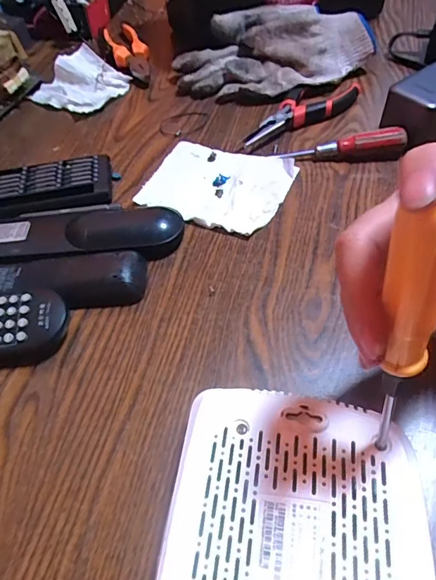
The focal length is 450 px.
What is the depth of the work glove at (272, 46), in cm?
51.1
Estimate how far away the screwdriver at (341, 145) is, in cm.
42.5
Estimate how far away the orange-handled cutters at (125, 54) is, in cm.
56.4
